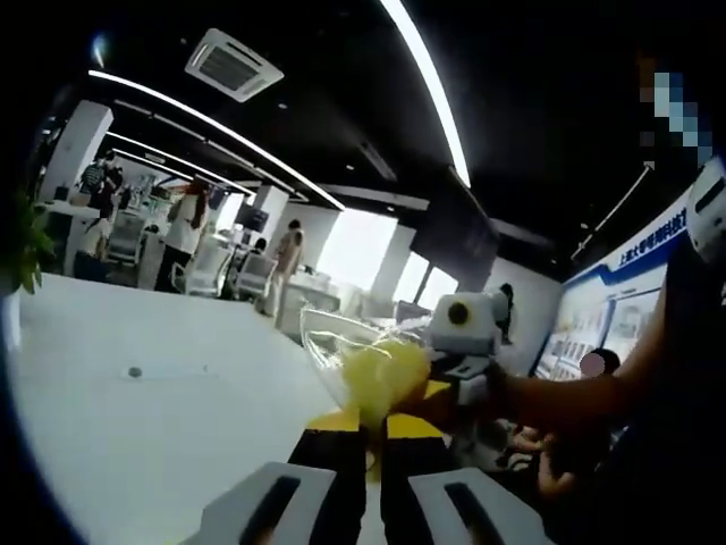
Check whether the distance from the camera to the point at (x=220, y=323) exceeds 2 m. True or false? false
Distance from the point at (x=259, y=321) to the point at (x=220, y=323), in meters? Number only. 0.21
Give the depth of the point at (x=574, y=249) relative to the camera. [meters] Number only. 2.22
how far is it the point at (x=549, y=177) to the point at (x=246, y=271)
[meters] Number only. 3.39
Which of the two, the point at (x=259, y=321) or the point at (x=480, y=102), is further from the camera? point at (x=480, y=102)
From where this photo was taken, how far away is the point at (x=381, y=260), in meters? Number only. 4.01
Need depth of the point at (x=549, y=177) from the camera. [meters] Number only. 1.66
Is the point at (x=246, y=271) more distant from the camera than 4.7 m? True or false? false
